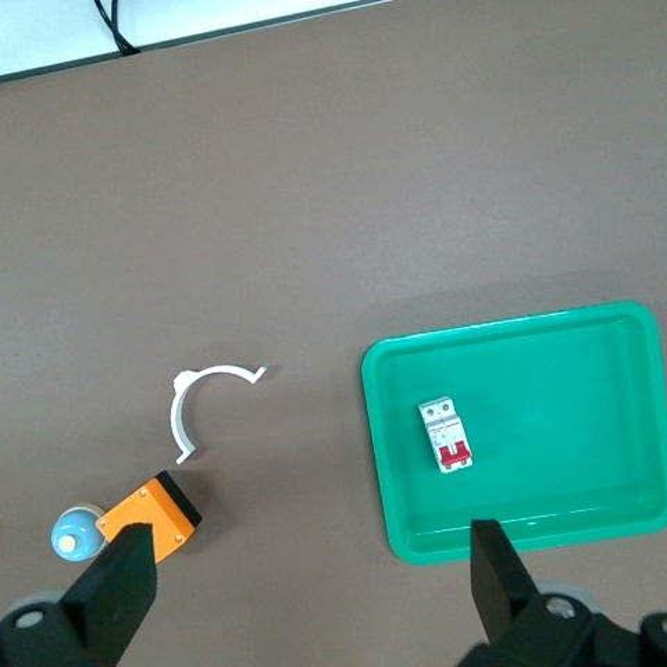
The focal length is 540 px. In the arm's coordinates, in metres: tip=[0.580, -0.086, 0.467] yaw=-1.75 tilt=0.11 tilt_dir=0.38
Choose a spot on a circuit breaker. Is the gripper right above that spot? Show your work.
Circuit breaker: pixel (445, 435)
Going straight down, the gripper lands at: (358, 376)
Error right in the image ≈ 0.095 m
Error up in the image ≈ -0.061 m
Image right, in the arm's axes = (cos(yaw), sin(yaw)) = (cos(-1.75), sin(-1.75)) = (-0.178, -0.984)
Image up, in the arm's axes = (-sin(yaw), cos(yaw)) = (0.984, -0.178)
Move = error right × image right + error up × image up = 0.095 × (-0.178, -0.984) + (-0.061) × (0.984, -0.178) = (-0.077, -0.083) m
New position = tip + move = (0.580, -0.086) + (-0.077, -0.083) = (0.503, -0.169) m
Distance to move = √((-0.077)² + (-0.083)²) = 0.113 m
Lined up (within 0.02 m)? 0.113 ≥ 0.02, so no
